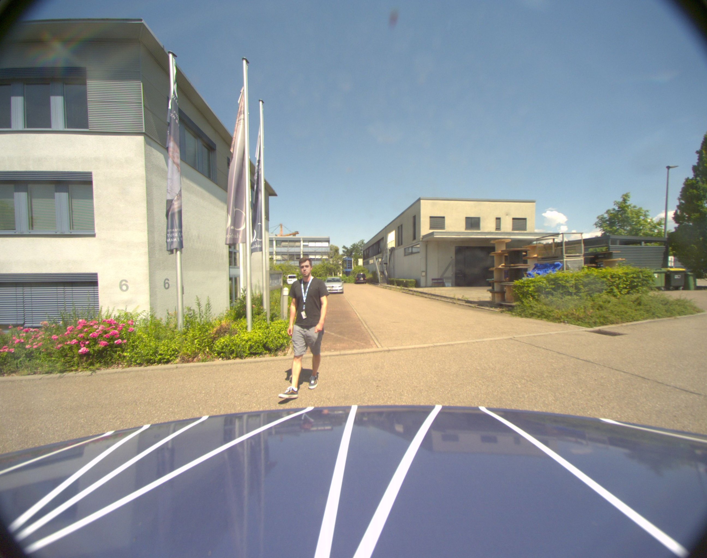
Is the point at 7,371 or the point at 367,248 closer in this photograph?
the point at 7,371

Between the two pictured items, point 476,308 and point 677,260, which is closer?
point 476,308

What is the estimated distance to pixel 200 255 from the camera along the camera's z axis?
36.1 feet

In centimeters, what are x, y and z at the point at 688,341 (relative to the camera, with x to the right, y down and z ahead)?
(728, 131, 542)

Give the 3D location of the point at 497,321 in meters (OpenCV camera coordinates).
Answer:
(4.86, 1.35, 8.45)

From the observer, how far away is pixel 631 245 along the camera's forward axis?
1742cm

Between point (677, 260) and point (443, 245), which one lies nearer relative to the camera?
point (677, 260)

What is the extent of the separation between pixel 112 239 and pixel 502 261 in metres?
14.4

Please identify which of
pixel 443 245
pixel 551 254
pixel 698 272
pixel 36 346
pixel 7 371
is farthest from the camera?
pixel 443 245

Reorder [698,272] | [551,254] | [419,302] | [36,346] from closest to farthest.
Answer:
[36,346]
[551,254]
[419,302]
[698,272]

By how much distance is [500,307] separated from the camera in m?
9.89

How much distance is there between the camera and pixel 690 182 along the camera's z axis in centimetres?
1499

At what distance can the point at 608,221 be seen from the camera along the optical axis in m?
22.9

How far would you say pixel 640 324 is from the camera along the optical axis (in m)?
6.86

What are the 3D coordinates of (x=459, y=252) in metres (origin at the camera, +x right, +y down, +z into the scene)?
(10.92, -3.10, 25.96)

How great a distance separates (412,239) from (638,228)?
1855cm

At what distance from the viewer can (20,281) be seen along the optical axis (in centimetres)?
791

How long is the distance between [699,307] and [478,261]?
56.2ft

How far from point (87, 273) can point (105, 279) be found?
1.87ft

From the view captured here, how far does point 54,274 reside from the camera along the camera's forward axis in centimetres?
791

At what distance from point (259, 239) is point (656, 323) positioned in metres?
11.5

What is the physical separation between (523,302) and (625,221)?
22294 mm

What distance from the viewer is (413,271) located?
27.4 m
